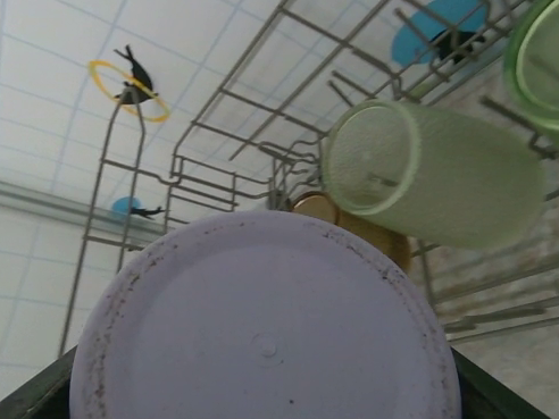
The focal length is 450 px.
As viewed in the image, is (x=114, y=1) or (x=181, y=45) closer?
(x=114, y=1)

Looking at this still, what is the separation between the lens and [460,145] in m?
0.211

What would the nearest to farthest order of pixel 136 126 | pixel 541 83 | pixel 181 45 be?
pixel 541 83 → pixel 181 45 → pixel 136 126

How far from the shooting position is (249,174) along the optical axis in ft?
2.059

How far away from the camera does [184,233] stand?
81 mm

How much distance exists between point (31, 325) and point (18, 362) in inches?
2.15

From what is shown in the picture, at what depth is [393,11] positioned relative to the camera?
1.246 feet

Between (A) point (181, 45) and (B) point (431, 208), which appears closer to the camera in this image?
(B) point (431, 208)

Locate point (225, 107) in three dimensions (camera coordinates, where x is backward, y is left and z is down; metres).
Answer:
(-0.498, 0.061, -0.116)

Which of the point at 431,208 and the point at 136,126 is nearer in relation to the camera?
the point at 431,208

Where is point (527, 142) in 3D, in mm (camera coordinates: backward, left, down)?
(-319, -173, -47)

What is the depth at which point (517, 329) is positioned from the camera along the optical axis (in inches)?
11.65

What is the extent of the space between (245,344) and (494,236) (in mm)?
221

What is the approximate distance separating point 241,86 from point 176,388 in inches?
16.98

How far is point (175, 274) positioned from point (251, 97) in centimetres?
42.7

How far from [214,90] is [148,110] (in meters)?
0.090

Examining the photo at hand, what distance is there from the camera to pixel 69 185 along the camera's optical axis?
0.671m

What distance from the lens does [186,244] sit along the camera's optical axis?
3.17 inches

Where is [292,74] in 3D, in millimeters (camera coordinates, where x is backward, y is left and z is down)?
(-449, -13, -137)

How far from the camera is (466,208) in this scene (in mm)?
225

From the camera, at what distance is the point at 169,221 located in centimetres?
77.4

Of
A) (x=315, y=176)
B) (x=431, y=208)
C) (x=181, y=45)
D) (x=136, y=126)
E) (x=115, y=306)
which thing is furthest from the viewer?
(x=136, y=126)

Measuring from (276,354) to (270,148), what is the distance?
0.499 metres
